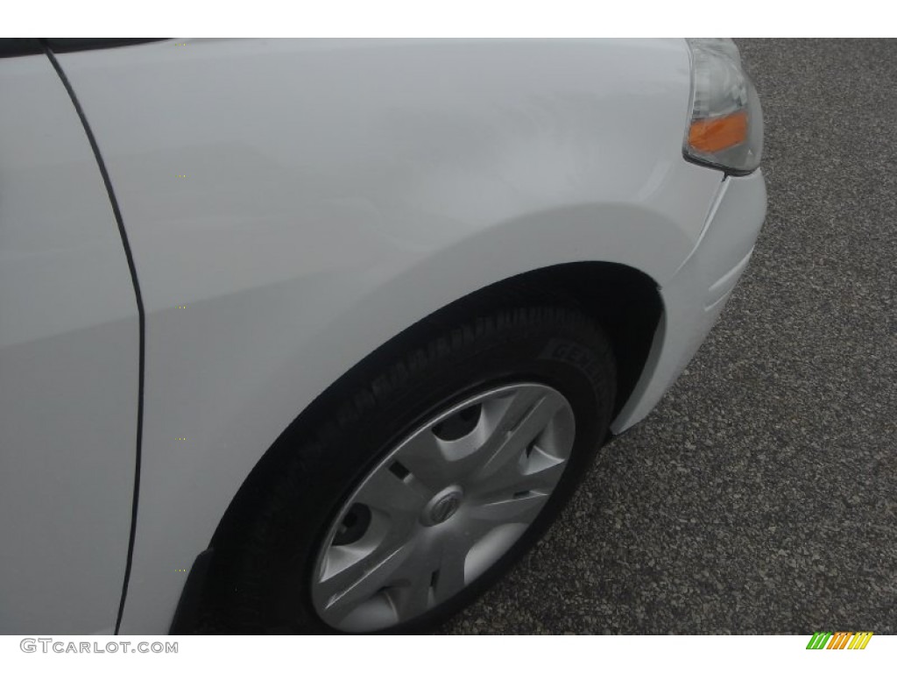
[INFO] larger of pair the wheel arch and the front wheel: wheel arch
[INFO] the silver hubcap / the black tire larger: black tire
[INFO] the wheel arch at (549, 284) to the black tire at (376, 427) dist (metres): 0.3
